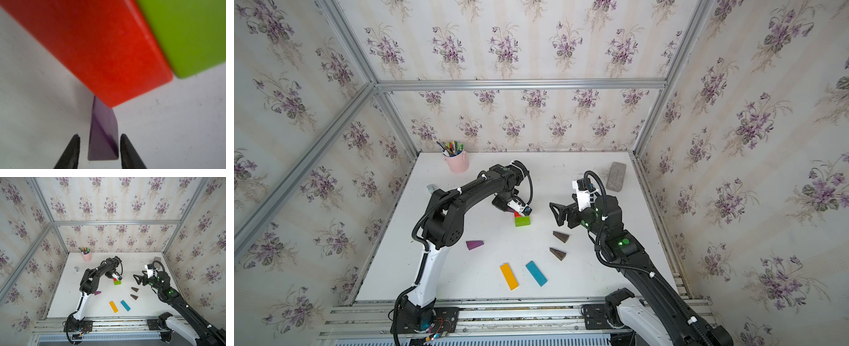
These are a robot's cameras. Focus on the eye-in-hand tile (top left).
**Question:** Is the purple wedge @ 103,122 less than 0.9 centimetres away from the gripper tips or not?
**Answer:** No

